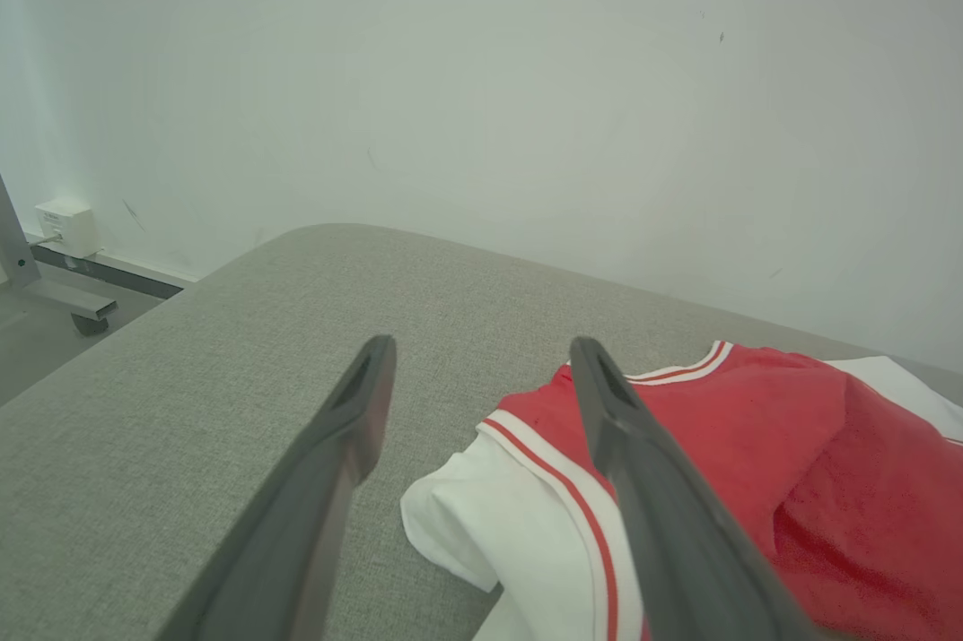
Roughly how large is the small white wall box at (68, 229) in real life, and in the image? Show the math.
Actual size ≈ 10.9 cm
Opposite edges: (61, 198), (75, 257)
Size in the image = sqrt((75 - 61)^2 + (257 - 198)^2) = 61 px
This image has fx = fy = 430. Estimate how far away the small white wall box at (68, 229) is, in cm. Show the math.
Distance = focal length * actual size / size in the image = 430 * 10.9 / 61 = 76.8 cm
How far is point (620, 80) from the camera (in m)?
0.512
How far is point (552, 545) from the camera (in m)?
0.153
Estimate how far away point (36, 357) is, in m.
0.670
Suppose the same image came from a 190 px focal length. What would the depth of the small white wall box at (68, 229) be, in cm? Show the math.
Distance = focal length * actual size / size in the image = 190 * 10.9 / 61 = 34.0 cm
